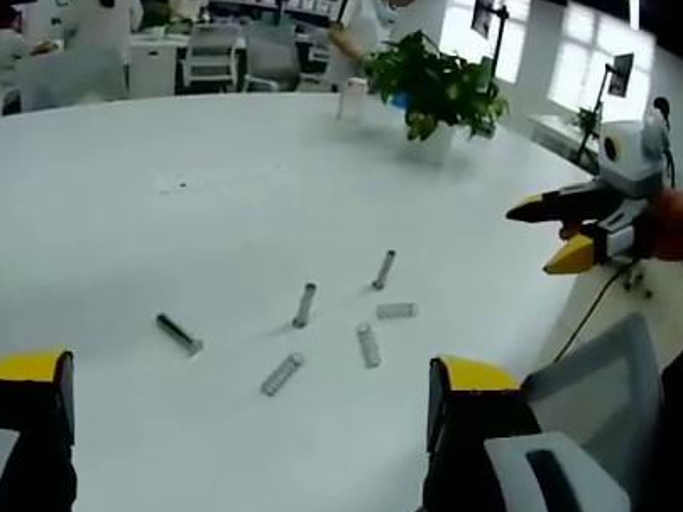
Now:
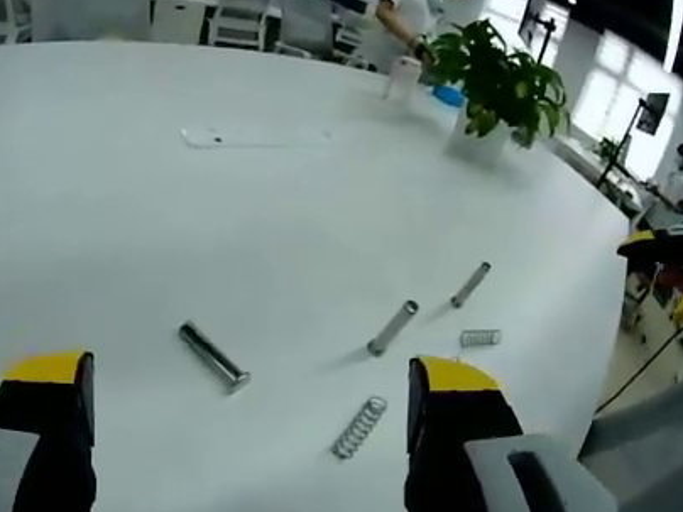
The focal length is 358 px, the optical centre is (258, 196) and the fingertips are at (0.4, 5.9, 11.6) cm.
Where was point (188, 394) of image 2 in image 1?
[159, 360]
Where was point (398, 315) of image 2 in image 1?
[304, 295]
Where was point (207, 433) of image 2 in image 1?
[171, 385]
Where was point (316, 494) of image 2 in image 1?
[249, 418]
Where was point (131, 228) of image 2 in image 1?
[120, 258]
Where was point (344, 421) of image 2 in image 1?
[271, 370]
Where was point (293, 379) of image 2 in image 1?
[234, 345]
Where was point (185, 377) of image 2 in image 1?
[158, 349]
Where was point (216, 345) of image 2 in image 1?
[181, 326]
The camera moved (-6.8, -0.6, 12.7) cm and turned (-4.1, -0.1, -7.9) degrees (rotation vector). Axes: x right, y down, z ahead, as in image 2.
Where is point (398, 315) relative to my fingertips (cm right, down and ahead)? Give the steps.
Match in image 1: (304, 295)
Lens distortion: too large to triangulate
Depth by eye ≈ 23.7 cm
Right of the camera ≈ 10.2 cm
Down from the camera ≈ 8.6 cm
From the fingertips = (right, down, depth) - fingertips = (10.2, 8.6, 23.7) - (0.4, 5.9, 11.6) = (9.8, 2.7, 12.1) cm
Would the fingertips close on that exact spot? no
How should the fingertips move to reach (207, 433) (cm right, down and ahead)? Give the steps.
Match in image 1: (171, 385)
Lens distortion: too large to triangulate
Depth by eye ≈ 18.2 cm
Right of the camera ≈ -3.1 cm
Down from the camera ≈ 14.4 cm
From the fingertips = (right, down, depth) - fingertips = (-3.1, 14.4, 18.2) - (0.4, 5.9, 11.6) = (-3.5, 8.5, 6.6) cm
Would the fingertips close on that exact spot? no
